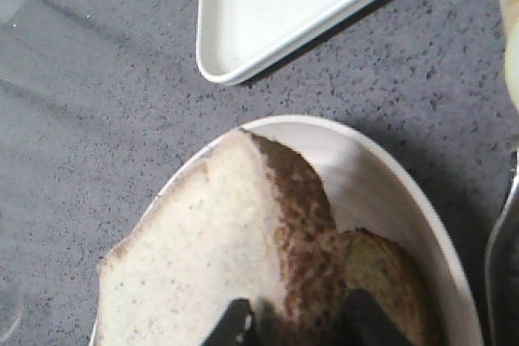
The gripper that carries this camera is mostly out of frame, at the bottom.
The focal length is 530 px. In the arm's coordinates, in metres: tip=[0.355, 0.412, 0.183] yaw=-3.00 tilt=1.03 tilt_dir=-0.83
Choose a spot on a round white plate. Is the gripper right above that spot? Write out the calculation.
Round white plate: pixel (374, 196)
Going straight down, the gripper lands at: (308, 335)
Gap right in the picture ≈ -0.015 m, after correcting for the viewing angle (in raw pixels, the point is right of the landing spot)
Gap up in the picture ≈ 0.053 m
Picture right, in the arm's axes = (cos(yaw), sin(yaw)) = (cos(-3.00), sin(-3.00)) = (-0.990, -0.141)
Picture up, in the arm's axes = (-sin(yaw), cos(yaw)) = (0.141, -0.990)
Move = gap right × picture right + gap up × picture up = -0.015 × (-0.990, -0.141) + 0.053 × (0.141, -0.990) = (0.022, -0.050) m
New position = tip + move = (0.355, 0.412) + (0.022, -0.050) = (0.377, 0.362) m
Length of the move = √(0.022² + (-0.050)²) = 0.055 m
Lined up (within 0.02 m)? 0.055 ≥ 0.02, so no
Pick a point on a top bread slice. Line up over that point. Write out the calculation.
Top bread slice: pixel (239, 226)
Going straight down, the gripper lands at: (308, 335)
Gap right in the picture ≈ -0.012 m
Gap up in the picture ≈ 0.025 m
Picture right, in the arm's axes = (cos(yaw), sin(yaw)) = (cos(-3.00), sin(-3.00)) = (-0.990, -0.141)
Picture up, in the arm's axes = (-sin(yaw), cos(yaw)) = (0.141, -0.990)
Move = gap right × picture right + gap up × picture up = -0.012 × (-0.990, -0.141) + 0.025 × (0.141, -0.990) = (0.015, -0.023) m
New position = tip + move = (0.355, 0.412) + (0.015, -0.023) = (0.370, 0.389) m
Length of the move = √(0.015² + (-0.023)²) = 0.027 m
Lined up already (within 0.02 m)? 0.027 ≥ 0.02, so no
